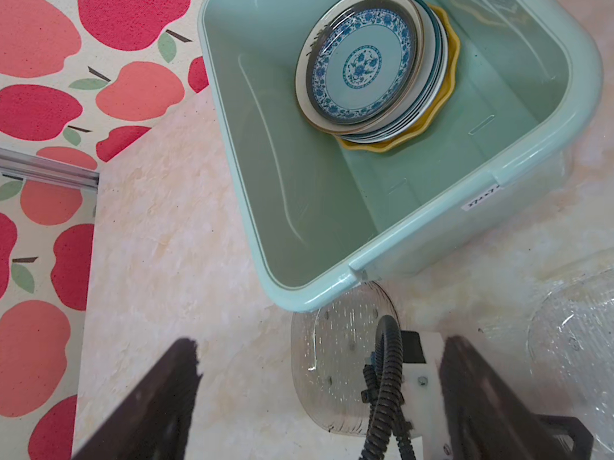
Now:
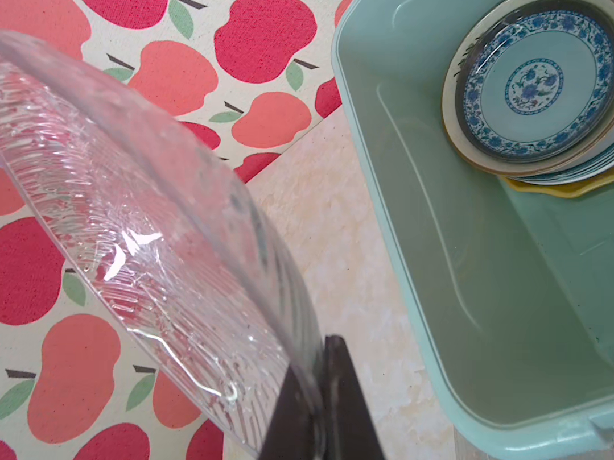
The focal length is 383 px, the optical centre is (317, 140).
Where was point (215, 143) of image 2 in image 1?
[76, 112]
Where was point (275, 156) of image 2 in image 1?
[145, 130]
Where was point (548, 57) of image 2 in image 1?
[373, 44]
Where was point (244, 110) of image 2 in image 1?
[111, 78]
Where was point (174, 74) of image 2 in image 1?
[28, 30]
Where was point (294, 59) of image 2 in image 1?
[166, 30]
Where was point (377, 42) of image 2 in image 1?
[241, 18]
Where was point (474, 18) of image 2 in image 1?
[323, 8]
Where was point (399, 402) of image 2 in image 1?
[251, 337]
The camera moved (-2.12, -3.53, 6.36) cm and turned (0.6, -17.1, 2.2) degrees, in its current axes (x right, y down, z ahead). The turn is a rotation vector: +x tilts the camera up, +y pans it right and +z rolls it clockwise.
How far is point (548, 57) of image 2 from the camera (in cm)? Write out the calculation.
Same point in image 1: (373, 44)
Lens distortion: small, but non-square pixels can throw off triangulation
Depth by eye: about 36.6 cm
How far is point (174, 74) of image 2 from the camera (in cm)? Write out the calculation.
Same point in image 1: (28, 30)
Lens distortion: small, but non-square pixels can throw off triangulation
Depth by eye: about 65.6 cm
